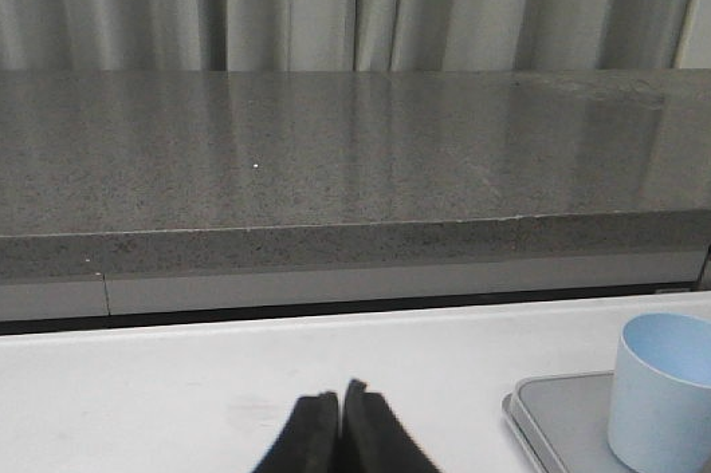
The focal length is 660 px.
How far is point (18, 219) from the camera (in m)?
0.564
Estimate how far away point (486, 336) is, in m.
0.600
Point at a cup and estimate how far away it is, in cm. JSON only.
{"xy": [679, 428], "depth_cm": 37.5}
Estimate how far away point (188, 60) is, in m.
1.089
